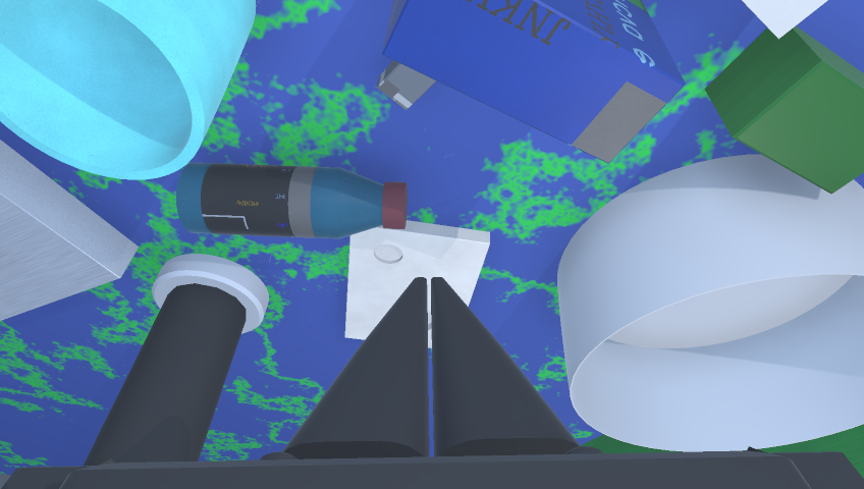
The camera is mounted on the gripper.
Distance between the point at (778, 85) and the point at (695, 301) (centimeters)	22.1
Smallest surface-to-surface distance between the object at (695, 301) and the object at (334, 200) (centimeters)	12.1
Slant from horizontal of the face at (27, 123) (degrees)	87
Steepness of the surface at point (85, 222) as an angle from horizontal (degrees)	90
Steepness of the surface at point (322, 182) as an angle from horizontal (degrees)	76
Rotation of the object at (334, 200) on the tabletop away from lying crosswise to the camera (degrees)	0
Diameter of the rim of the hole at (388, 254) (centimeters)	2.2
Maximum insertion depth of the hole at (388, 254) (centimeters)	0.3
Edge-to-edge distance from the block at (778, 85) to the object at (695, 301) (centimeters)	0.8
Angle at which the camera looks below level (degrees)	43
